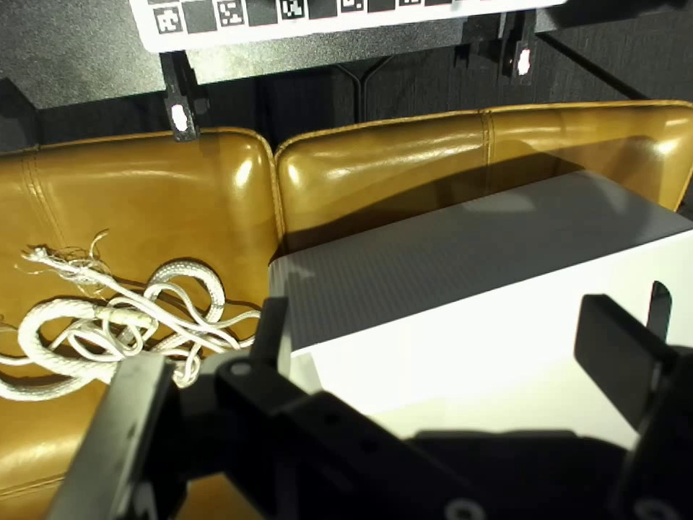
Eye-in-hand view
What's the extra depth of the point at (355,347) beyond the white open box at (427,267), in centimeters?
~13.4 centimeters
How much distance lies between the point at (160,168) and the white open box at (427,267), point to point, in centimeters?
~26.7 centimeters
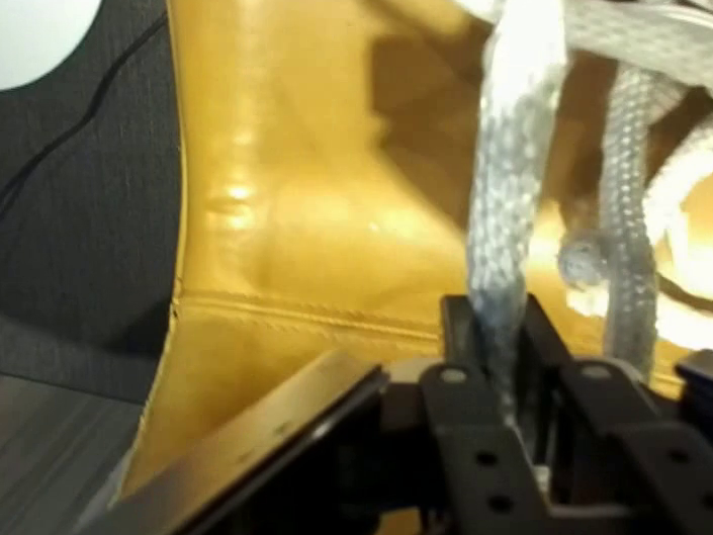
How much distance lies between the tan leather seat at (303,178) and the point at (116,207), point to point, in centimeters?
~104.7 centimeters
